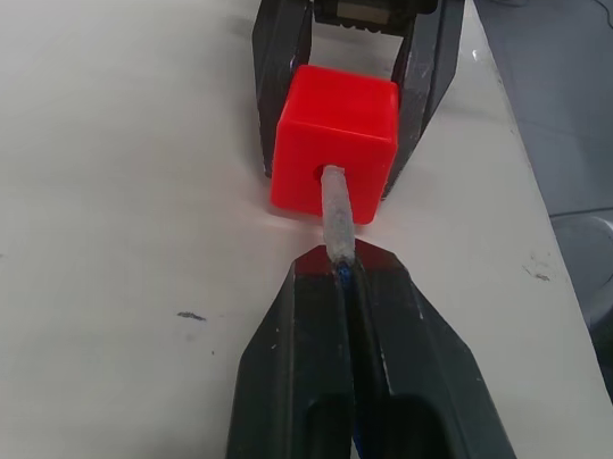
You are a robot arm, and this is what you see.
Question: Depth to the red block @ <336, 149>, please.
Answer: 11.0 cm

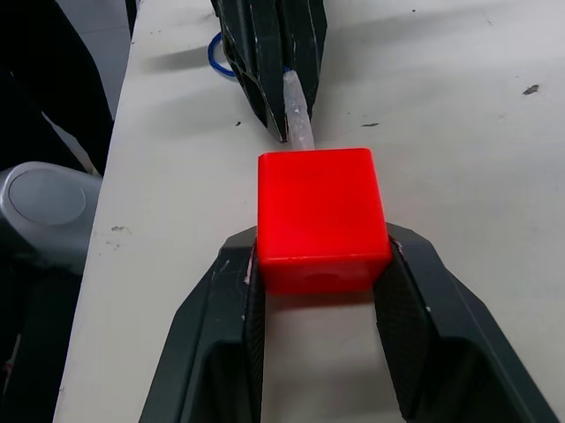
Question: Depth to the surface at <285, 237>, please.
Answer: 7.6 cm

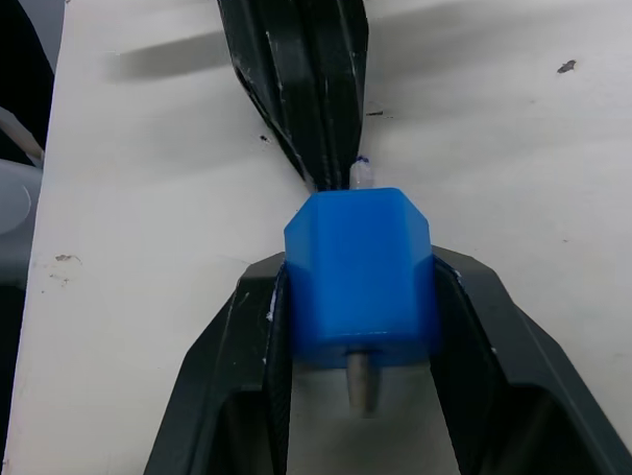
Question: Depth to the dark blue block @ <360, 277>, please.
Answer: 7.5 cm

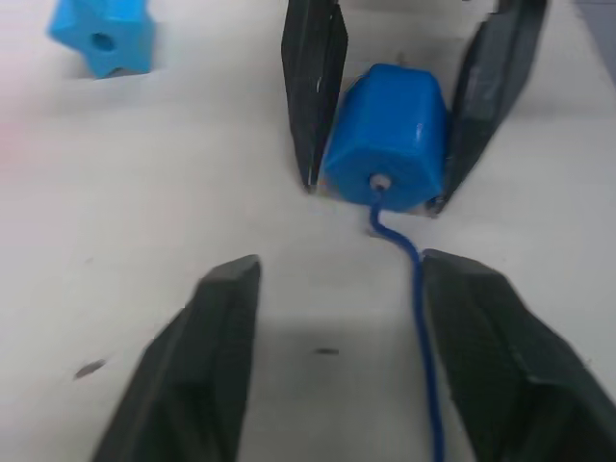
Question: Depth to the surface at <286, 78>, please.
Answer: 11.0 cm

